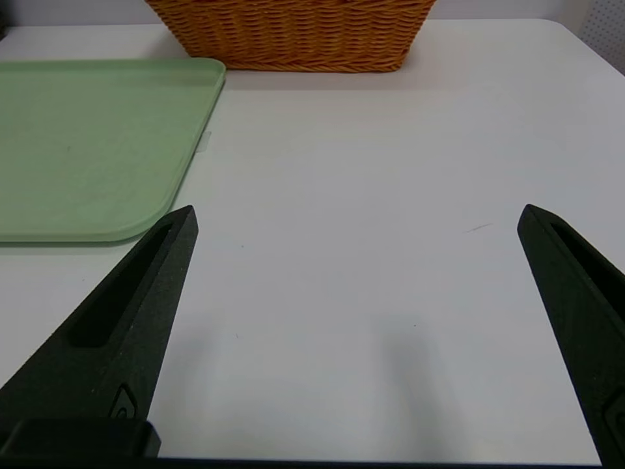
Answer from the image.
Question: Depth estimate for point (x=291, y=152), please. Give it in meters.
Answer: 0.332 m.

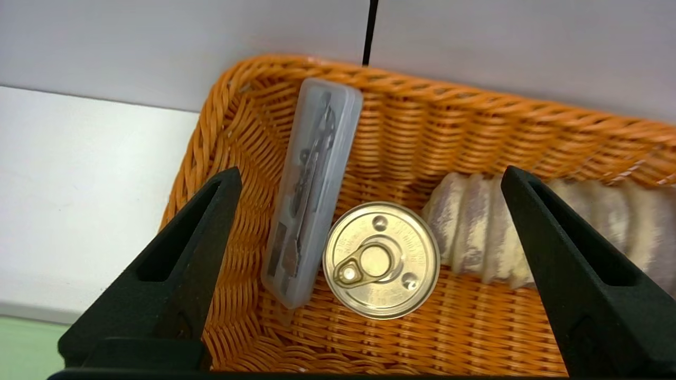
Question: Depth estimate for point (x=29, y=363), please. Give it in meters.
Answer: 0.224 m.

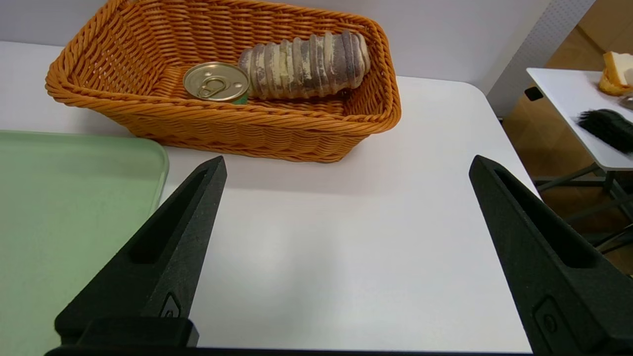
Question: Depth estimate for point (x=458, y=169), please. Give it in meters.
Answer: 0.390 m.

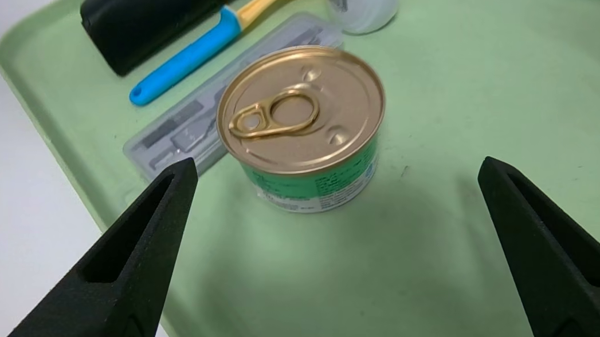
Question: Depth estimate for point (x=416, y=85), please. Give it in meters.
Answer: 0.202 m.

